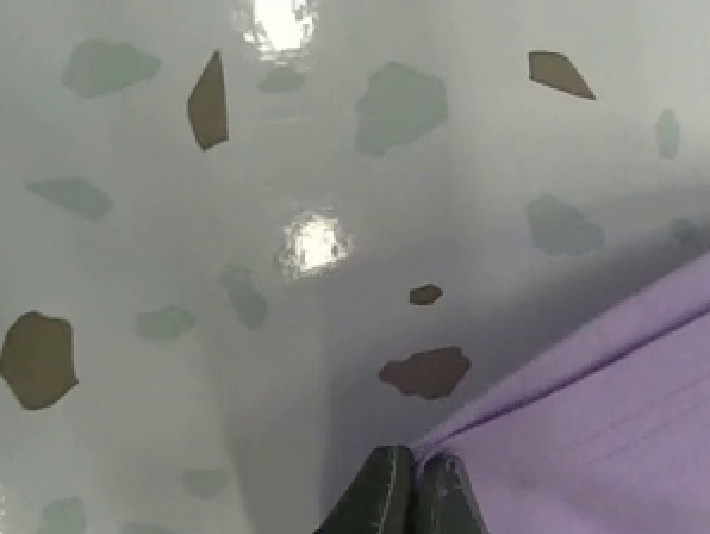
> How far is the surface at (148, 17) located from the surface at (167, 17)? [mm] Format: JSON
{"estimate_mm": 3}
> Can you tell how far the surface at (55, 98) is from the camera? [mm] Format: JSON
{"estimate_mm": 179}
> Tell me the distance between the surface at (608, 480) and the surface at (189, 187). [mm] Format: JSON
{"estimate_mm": 123}
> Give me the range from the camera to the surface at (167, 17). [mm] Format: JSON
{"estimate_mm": 182}
